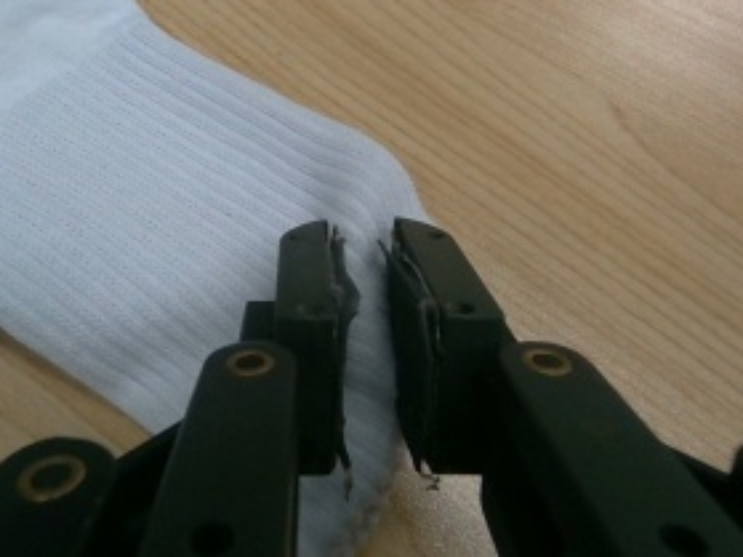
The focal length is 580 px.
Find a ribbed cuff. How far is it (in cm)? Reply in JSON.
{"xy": [97, 225], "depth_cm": 9.9}
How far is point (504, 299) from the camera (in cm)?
12.0
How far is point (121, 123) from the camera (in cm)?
10.9
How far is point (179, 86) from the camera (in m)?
0.113
